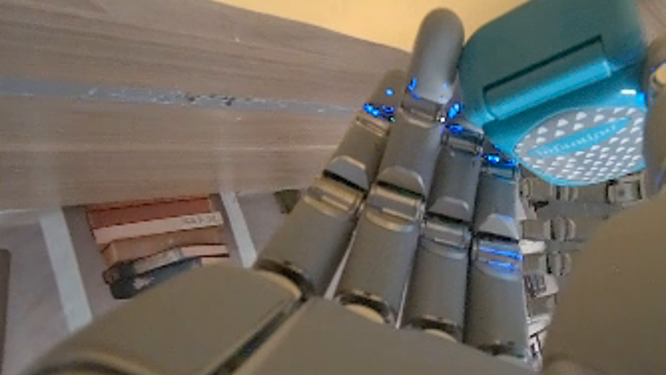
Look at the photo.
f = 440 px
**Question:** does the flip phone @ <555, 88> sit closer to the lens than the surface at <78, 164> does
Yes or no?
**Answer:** yes

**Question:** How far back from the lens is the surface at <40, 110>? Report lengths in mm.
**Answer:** ~296 mm

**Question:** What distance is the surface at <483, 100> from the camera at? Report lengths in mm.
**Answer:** ~120 mm

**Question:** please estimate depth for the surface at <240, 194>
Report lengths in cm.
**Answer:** ~59.1 cm

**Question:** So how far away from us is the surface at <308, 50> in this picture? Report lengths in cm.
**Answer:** ~27.7 cm

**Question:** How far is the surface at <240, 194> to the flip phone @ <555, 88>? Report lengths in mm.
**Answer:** ~513 mm

